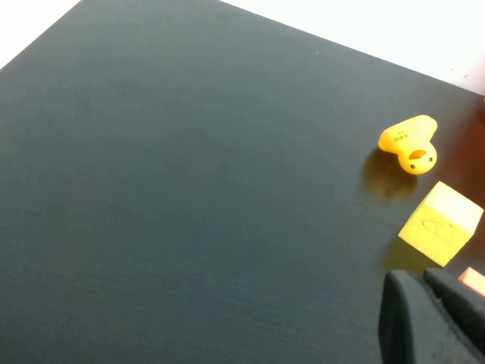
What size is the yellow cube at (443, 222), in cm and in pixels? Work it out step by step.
Real size: about 4.9 cm
Opposite edges: (422, 253), (462, 195)
Size in the image = sqrt((462 - 422)^2 + (253 - 195)^2) = 70 px
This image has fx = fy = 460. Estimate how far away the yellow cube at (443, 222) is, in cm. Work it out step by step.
Distance from the camera = focal length * real size / size in the image = 460 * 4.9 / 70 = 32.2 cm
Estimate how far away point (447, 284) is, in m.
0.100
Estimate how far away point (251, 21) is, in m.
0.541
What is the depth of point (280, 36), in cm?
53.6
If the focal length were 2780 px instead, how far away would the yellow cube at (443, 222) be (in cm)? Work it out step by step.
Distance from the camera = focal length * real size / size in the image = 2780 * 4.9 / 70 = 194.6 cm
